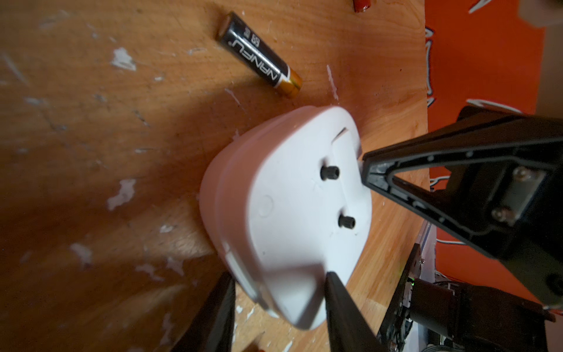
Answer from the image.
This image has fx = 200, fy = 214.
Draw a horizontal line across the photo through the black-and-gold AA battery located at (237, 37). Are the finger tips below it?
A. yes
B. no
A.
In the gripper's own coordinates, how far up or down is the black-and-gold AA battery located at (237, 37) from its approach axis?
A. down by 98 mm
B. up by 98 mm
B.
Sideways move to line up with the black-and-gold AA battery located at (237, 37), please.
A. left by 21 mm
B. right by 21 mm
A.
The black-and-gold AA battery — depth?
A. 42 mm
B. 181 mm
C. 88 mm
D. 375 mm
C.
